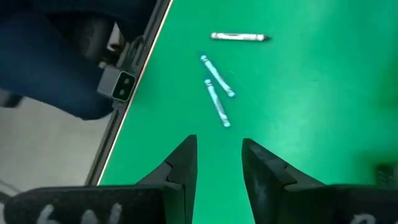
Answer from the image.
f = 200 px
[INFO] Gripper-view vertical move to the grey-white crayon at 239,37: up
[INFO] the grey-white crayon at 239,37 left-right relation to gripper: right
[INFO] fingertip approach distance the grey-white crayon at 239,37: 9.2 in
